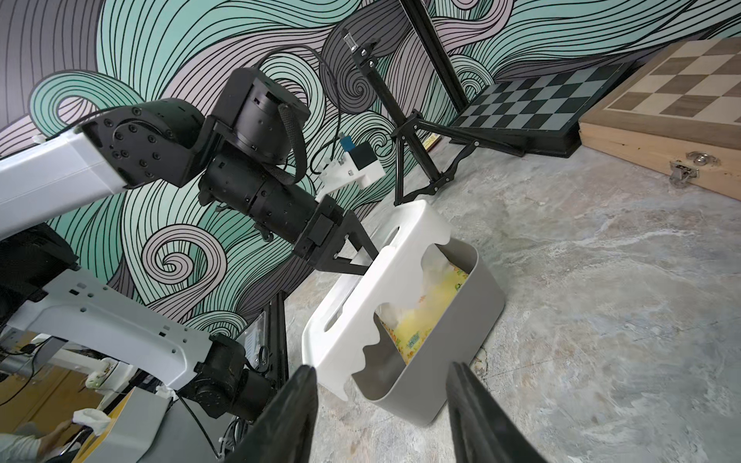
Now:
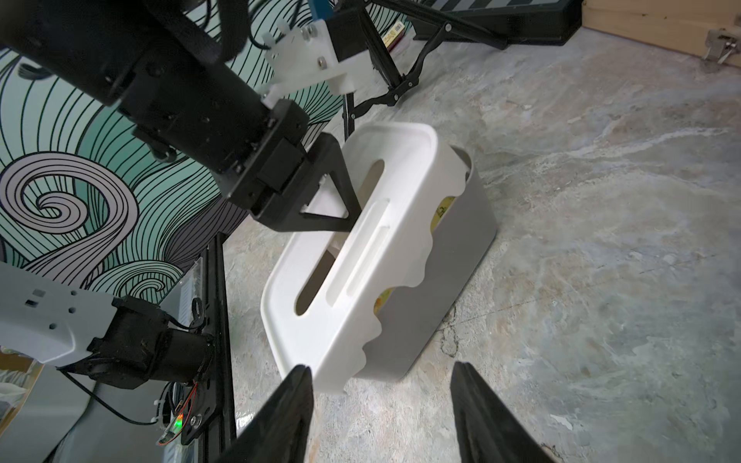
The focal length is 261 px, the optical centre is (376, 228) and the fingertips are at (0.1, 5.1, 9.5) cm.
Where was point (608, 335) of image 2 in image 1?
[611, 390]
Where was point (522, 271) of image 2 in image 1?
[541, 335]
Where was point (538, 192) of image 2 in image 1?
[552, 271]
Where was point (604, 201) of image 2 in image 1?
[605, 282]
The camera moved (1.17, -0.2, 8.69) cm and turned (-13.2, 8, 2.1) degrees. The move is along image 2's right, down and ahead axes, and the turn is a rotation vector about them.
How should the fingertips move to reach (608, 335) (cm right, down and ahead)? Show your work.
In image 1: (611, 390)
Lens distortion: small
Without the rotation = (611, 390) rotated by (13.2, -8, -2.1) degrees = (538, 299)
Disparity in x = 538 − 608 = -70 px
Pixels from centre = 538 − 376 = 162 px
Depth = (focal length × move right − pixels from centre × move ahead) / disparity = (261 × 1.17 − 162 × 8.69) / (-70) = (305.37 − 1407.78) / (-70) = -1102.41 / (-70) = 15.7 cm
Right of the camera ≈ 14.0 cm
Down from the camera ≈ 6.1 cm
Offset = (right, down, depth) − fingertips = (14.0, 6.1, 15.7) − (0.1, 5.1, 9.5) = (13.9, 1.0, 6.2) cm
Would the fingertips close on that exact spot? no
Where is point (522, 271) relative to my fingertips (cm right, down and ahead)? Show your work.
In image 1: (541, 335)
Lens distortion: small
Without the rotation = (541, 335) rotated by (13.2, -8, -2.1) degrees = (488, 260)
Disparity in x = 488 − 522 = -34 px
Pixels from centre = 488 − 376 = 112 px
Depth = (focal length × move right − pixels from centre × move ahead) / disparity = (261 × 1.17 − 112 × 8.69) / (-34) = (305.37 − 973.28) / (-34) = -667.91 / (-34) = 19.6 cm
Right of the camera ≈ 10.9 cm
Down from the camera ≈ 3.0 cm
Offset = (right, down, depth) − fingertips = (10.9, 3.0, 19.6) − (0.1, 5.1, 9.5) = (10.8, -2.1, 10.1) cm
Would the fingertips close on that exact spot? no
